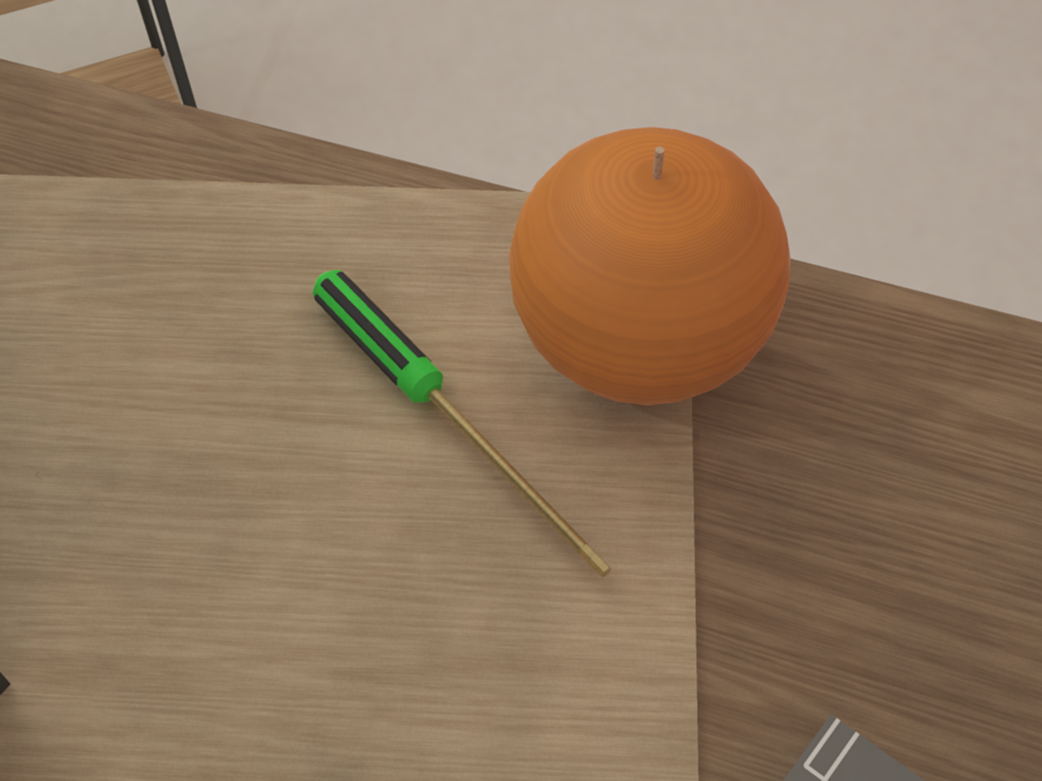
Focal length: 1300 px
farther from camera: pixel (527, 487) or pixel (983, 34)?
Answer:
My answer is pixel (983, 34).
farther from camera: pixel (493, 380) or pixel (279, 673)?
Answer:
My answer is pixel (493, 380).
What's the depth to the screwdriver located at (425, 386) in m?
Answer:
Roughly 0.404 m.
Can you tell how far pixel (338, 492) is from the camera in m?
Answer:
It's about 0.395 m away.
How far apart, point to point, are pixel (983, 34) and the screwdriver located at (425, 386) in m?
Answer:
It's about 1.563 m.
